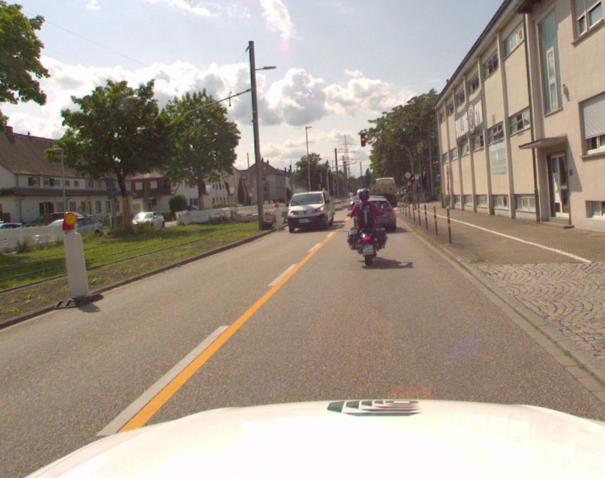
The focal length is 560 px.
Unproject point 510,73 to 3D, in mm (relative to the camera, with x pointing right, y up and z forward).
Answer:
(8474, 6565, 21250)

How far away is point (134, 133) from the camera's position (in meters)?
34.8

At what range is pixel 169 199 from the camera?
6968cm

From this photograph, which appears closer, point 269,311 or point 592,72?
point 269,311

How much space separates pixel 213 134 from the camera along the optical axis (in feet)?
163

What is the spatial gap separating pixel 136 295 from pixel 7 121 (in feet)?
62.7

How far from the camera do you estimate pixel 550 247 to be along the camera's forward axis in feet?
38.9

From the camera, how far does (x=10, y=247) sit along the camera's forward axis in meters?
24.7

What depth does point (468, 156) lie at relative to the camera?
32.2 meters

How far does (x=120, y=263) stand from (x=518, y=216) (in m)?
15.1

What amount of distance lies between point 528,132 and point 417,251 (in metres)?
8.67

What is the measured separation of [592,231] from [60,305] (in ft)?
41.2

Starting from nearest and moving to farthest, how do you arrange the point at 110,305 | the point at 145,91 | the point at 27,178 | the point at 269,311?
the point at 269,311, the point at 110,305, the point at 145,91, the point at 27,178

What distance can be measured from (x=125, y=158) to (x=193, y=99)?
18.9 metres

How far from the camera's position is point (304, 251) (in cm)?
1616

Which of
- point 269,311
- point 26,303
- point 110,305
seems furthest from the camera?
point 26,303

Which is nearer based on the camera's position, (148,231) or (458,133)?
(458,133)

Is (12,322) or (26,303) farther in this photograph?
(26,303)

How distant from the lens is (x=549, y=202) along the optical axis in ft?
59.2

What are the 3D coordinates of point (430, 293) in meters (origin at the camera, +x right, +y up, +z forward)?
(1.96, -0.80, 8.32)

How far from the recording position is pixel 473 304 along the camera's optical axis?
7341 mm

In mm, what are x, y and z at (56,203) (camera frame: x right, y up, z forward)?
(-25454, 3978, 62102)

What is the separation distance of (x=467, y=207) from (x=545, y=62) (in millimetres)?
17089
